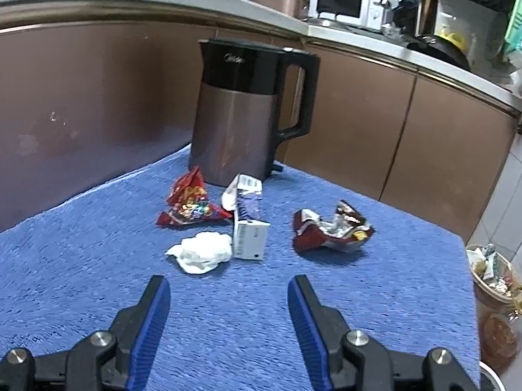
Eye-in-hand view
[request] Give an estimate of the overall length of the white tissue at column 202, row 252. Answer in centimeters. Leave out the unit.
[reply] 6.6
[request] Give your best guess for how wide the white tissue at column 202, row 252 is. Answer in centimeters. Leave out the unit.
[reply] 4.2
[request] Which has the larger distance to the camera, the kettle at column 237, row 134 or the white tissue at column 202, row 252?
[reply] kettle
